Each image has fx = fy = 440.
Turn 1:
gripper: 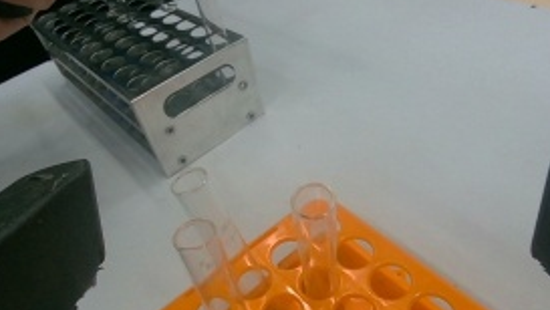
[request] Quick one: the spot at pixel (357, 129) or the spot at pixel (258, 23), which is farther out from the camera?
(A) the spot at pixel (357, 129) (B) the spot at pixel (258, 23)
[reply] B
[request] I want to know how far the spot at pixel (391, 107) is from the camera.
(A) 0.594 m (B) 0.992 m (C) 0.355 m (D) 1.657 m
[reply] C
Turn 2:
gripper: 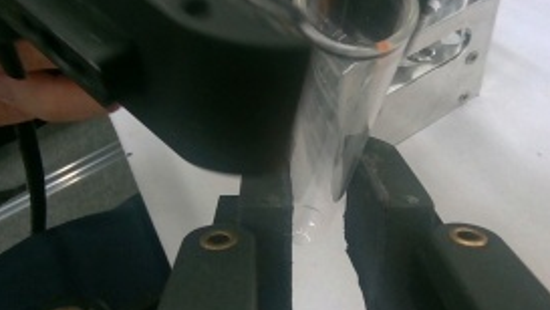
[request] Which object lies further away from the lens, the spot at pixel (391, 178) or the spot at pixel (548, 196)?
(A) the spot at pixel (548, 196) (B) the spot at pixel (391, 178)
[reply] A
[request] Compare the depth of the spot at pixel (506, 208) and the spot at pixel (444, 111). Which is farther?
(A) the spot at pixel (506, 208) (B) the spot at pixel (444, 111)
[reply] B
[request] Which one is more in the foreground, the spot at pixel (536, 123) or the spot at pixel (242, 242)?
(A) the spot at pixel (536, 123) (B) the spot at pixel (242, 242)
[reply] B
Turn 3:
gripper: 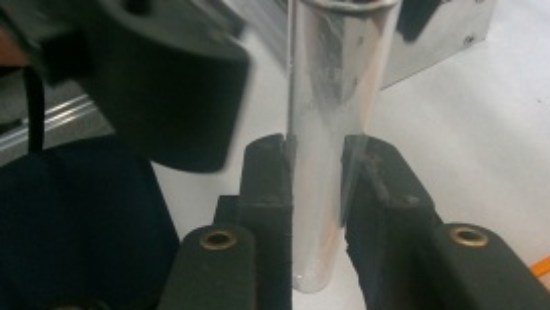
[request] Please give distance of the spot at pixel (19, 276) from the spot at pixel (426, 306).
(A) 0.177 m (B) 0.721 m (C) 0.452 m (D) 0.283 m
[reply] D
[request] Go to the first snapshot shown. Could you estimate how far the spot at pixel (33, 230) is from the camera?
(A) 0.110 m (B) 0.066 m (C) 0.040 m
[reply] B
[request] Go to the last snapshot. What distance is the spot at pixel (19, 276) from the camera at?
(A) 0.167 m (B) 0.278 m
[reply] B
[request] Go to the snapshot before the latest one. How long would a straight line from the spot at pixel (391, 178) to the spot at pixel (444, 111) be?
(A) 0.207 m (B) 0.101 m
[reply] A
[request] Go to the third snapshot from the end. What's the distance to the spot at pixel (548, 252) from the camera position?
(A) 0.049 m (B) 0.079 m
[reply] B
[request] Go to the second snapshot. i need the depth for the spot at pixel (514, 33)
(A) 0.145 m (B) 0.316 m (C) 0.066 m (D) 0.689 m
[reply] B
